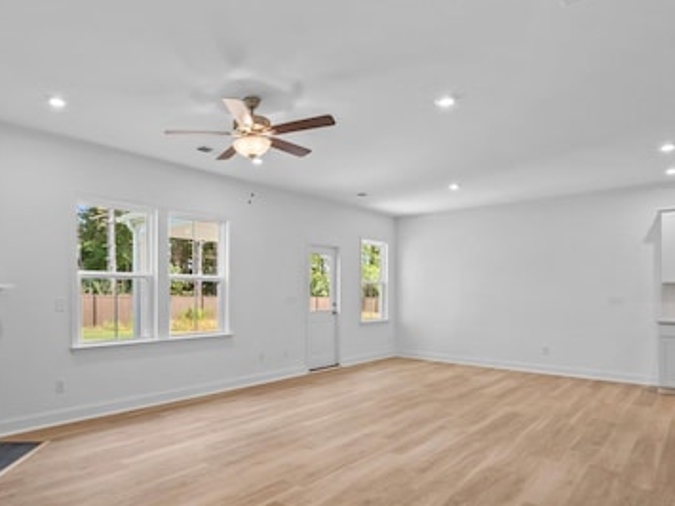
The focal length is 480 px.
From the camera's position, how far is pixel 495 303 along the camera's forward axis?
328 inches

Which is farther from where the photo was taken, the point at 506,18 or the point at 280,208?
the point at 280,208

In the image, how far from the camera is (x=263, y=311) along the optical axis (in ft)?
21.3

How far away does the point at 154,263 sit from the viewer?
5094 millimetres

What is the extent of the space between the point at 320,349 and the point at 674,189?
5.23 meters

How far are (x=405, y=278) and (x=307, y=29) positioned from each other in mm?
6870

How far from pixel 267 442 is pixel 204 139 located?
290 cm

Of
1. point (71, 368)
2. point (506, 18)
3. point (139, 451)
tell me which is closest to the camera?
point (506, 18)

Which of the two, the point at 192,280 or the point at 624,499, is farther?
the point at 192,280

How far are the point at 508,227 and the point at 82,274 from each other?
21.4ft

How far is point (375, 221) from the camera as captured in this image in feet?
29.4

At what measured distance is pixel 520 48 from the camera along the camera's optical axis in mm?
3254

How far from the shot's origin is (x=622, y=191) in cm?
744

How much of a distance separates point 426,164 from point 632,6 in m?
3.07

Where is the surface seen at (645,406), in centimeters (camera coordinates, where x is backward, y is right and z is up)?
(-576, 334, -174)

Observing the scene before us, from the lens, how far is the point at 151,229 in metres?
5.14

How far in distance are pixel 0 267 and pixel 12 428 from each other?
1.45m

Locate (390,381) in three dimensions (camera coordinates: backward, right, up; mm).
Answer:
(-6731, 684, -1827)

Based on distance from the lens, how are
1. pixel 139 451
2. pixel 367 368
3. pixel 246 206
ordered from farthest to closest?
pixel 367 368, pixel 246 206, pixel 139 451

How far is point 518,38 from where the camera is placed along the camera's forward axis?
10.3 feet

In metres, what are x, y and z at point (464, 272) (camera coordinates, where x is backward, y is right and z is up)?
(-8.66, 2.09, -0.40)

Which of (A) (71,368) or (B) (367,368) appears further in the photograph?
(B) (367,368)

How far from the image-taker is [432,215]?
9.13m
